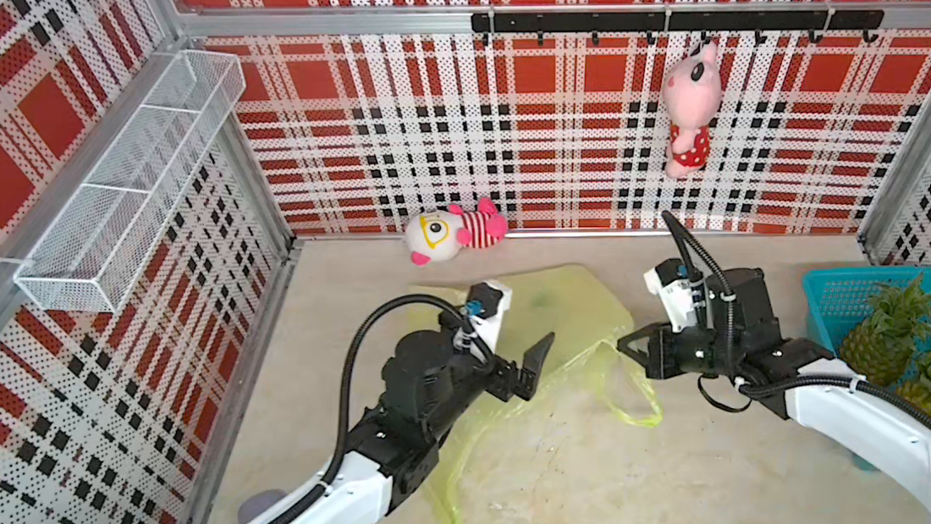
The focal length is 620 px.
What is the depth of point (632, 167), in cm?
118.3
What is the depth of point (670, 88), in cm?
94.0
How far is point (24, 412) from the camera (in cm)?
66.9
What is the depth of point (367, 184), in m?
1.19
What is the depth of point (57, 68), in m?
0.72
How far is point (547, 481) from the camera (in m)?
0.91
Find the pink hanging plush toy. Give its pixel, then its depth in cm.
(690, 88), 91.8 cm
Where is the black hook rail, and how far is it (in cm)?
(593, 24), 90.1 cm
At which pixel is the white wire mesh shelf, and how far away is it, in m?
(89, 253), 0.702 m
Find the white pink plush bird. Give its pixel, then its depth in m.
(432, 236), 1.141 m
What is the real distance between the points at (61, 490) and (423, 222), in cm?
66.0
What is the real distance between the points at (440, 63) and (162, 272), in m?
0.53
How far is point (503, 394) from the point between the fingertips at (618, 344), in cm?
20.0
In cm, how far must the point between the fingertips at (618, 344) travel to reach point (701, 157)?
36.6
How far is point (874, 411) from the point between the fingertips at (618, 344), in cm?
36.7
